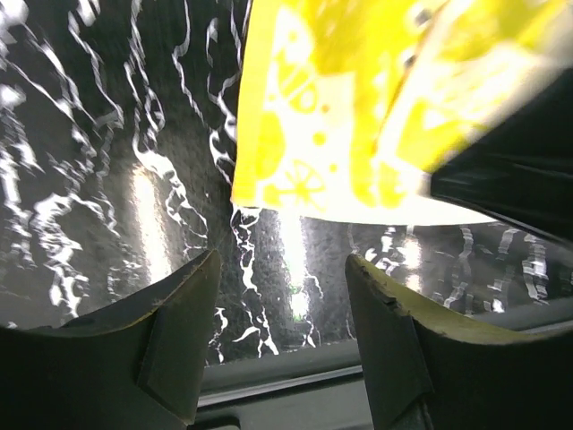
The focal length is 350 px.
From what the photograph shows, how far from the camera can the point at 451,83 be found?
11.34 inches

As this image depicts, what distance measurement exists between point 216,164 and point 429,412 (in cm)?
23.0

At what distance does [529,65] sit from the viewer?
27.1 cm

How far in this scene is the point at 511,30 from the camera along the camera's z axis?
0.884ft

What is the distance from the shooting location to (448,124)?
0.29 metres

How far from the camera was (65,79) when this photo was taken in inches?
9.39

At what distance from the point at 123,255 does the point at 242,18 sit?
19.9 centimetres

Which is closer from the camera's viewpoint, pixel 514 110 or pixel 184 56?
pixel 514 110

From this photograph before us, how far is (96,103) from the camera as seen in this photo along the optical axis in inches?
9.63

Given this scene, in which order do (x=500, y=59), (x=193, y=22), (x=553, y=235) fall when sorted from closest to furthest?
1. (x=553, y=235)
2. (x=193, y=22)
3. (x=500, y=59)

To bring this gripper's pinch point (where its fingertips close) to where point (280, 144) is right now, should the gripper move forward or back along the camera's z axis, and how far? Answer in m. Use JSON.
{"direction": "forward", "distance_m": 0.123}

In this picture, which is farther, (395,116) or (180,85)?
(395,116)

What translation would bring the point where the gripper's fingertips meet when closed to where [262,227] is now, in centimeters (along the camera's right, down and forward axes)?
(-1.8, -1.1, 13.5)

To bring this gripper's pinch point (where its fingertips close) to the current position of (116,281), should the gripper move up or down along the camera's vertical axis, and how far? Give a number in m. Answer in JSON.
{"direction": "down", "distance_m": 0.030}

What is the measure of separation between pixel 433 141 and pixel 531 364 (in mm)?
277

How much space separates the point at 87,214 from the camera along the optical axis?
0.26 meters

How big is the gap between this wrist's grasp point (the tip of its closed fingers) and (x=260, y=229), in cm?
13.7

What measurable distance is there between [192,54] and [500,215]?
22.3 cm

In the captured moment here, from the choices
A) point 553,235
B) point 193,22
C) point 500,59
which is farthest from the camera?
point 500,59

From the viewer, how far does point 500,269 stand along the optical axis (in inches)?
13.27

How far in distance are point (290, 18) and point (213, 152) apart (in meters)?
0.12

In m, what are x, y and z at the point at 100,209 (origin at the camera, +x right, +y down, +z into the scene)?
(-0.139, -0.007, 0.258)

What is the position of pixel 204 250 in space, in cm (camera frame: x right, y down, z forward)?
(-6.6, 2.6, 27.9)

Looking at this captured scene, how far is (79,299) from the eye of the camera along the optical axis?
10.54 inches

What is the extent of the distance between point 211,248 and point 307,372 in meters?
0.15

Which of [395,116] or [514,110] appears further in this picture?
[395,116]

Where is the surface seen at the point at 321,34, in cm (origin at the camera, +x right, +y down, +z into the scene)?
(2.6, -13.9, 26.2)
